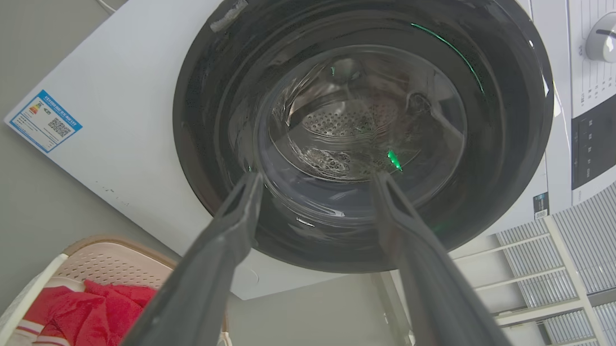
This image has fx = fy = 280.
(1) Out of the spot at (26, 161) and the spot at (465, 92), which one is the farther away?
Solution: The spot at (26, 161).
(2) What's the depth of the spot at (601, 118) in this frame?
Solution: 37.5 cm.
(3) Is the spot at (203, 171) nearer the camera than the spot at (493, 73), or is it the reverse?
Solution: The spot at (493, 73).
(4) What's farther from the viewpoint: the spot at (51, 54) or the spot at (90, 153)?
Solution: The spot at (51, 54).
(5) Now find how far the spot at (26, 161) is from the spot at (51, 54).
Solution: 25.6 cm.
